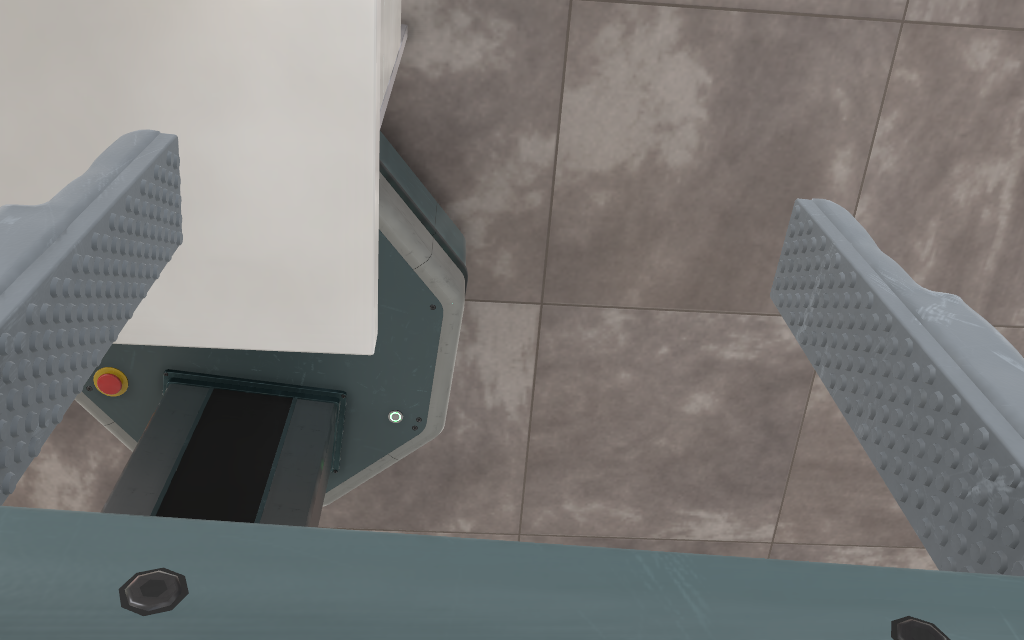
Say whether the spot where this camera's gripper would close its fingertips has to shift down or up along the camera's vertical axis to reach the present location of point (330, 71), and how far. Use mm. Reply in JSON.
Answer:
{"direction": "up", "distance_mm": 119}

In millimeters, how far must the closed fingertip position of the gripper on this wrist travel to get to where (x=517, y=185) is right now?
1334

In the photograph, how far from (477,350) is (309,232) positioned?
1.08 meters

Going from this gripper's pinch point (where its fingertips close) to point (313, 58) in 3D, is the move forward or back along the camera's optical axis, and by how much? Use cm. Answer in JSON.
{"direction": "forward", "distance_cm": 33.5}

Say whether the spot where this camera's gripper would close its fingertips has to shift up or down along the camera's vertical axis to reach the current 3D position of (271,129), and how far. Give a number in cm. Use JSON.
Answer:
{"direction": "up", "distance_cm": 8.9}

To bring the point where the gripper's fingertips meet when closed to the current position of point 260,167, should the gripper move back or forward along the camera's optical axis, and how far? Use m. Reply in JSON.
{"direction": "forward", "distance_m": 0.363}

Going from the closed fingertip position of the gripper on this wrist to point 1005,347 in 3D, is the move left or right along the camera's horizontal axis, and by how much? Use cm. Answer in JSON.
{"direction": "right", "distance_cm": 8.2}

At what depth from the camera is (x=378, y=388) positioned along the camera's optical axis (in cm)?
138.7

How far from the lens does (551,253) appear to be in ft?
5.20

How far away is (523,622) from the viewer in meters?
0.07

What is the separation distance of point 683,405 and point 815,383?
23.6 cm

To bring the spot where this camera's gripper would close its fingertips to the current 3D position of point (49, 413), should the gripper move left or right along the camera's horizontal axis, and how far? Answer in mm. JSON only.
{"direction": "left", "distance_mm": 62}

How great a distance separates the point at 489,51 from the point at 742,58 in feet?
1.24

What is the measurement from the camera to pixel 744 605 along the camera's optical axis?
0.08m

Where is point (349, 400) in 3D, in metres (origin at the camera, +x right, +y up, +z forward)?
(-0.234, -0.116, 1.395)

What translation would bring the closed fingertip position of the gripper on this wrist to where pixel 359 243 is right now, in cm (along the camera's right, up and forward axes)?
(-8.9, 2.5, 38.8)

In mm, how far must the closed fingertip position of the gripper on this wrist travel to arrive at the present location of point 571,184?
1341

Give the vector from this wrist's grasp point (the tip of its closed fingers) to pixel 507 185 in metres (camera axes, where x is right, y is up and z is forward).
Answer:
(-0.002, 0.191, 1.320)

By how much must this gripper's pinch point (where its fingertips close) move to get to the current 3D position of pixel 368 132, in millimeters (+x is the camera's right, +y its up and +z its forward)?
(-79, 88, 356)

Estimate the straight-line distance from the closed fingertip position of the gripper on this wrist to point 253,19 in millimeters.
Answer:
380
